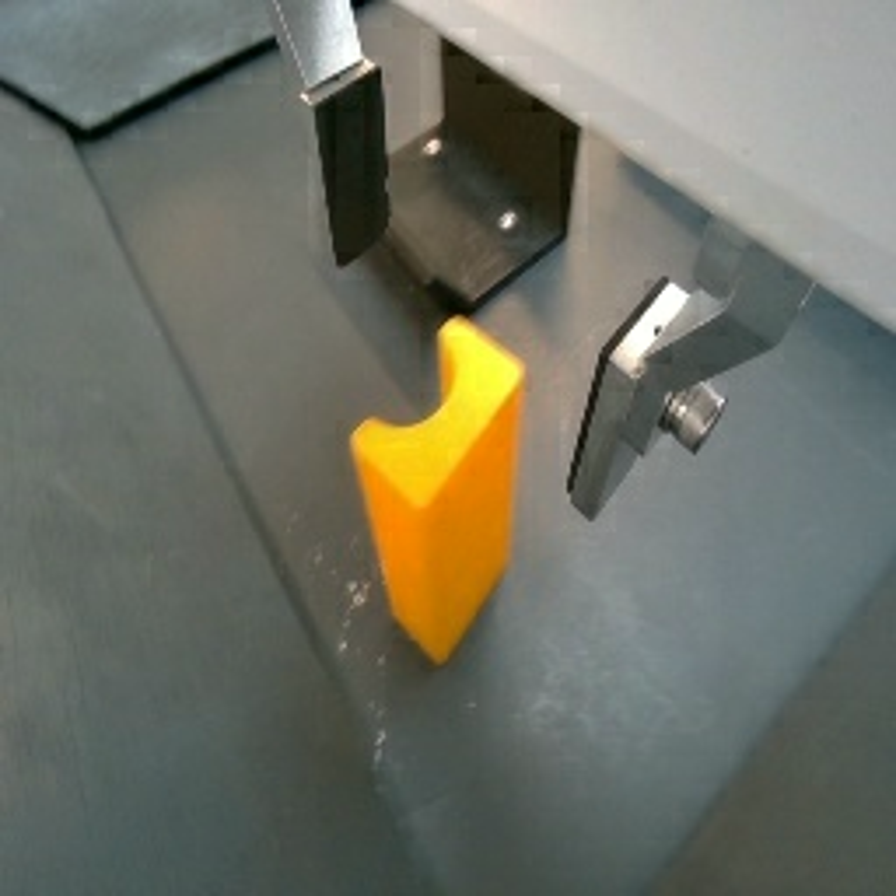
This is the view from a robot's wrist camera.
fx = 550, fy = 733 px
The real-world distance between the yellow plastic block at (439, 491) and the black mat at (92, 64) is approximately 43.9 cm.
